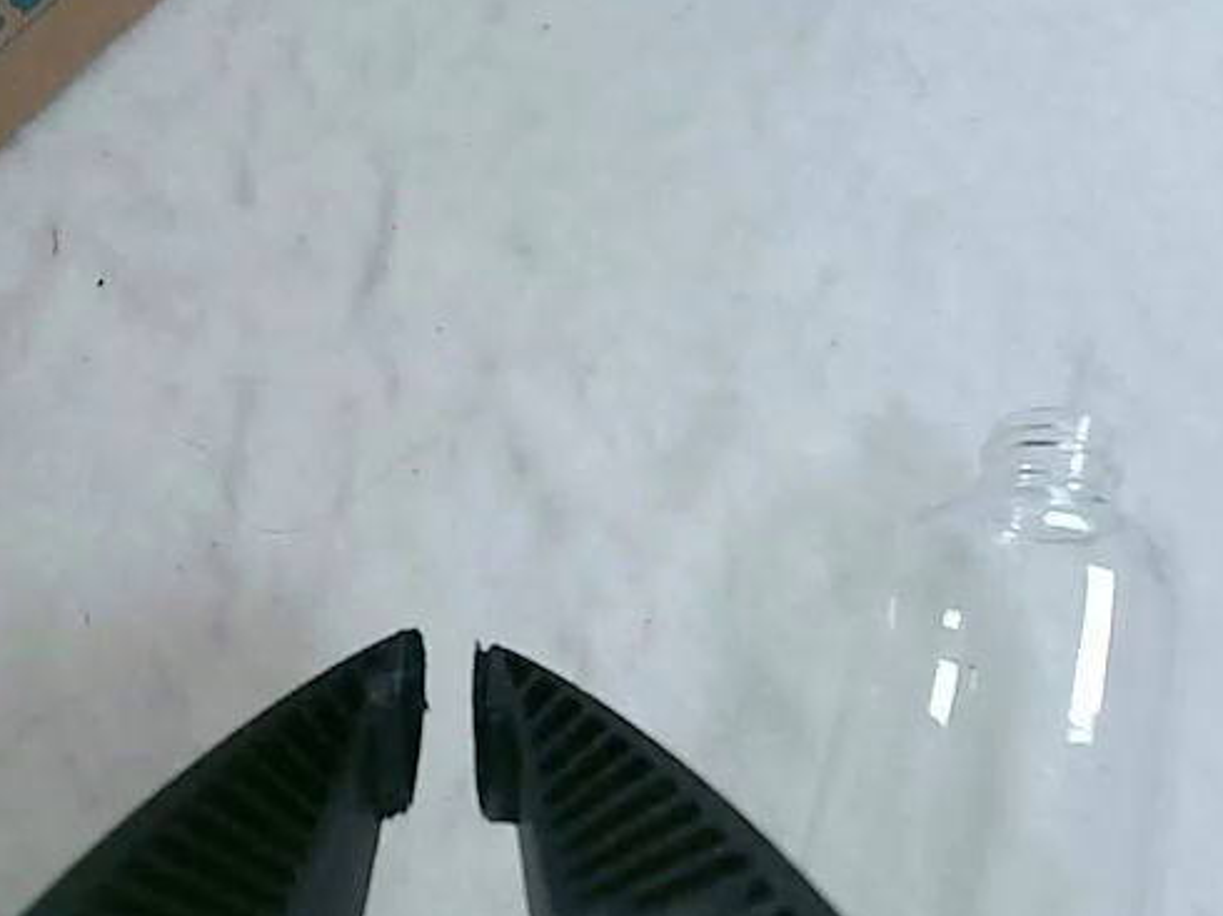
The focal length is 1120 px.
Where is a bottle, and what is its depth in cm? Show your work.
Pixel: (984, 822)
Opposite edges: (837, 727), (1163, 774)
Size in pixels = √((1163 - 837)² + (774 - 727)²) = 329 px
True size ≈ 6.1 cm
Depth = focal length · true size / size in pixels = 1120 · 6.1 / 329 = 20.8 cm
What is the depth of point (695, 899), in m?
0.092
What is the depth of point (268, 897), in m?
0.092
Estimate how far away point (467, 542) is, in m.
0.196
